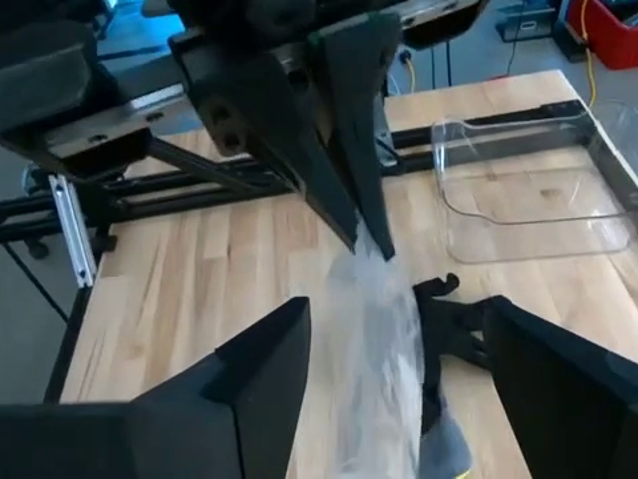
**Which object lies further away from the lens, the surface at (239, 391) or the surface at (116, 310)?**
surface at (116, 310)

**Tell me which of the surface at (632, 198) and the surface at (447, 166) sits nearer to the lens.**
surface at (632, 198)

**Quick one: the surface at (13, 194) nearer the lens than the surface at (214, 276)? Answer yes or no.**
No.

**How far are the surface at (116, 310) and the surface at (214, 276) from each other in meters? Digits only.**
0.133

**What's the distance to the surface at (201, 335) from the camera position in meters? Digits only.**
0.540

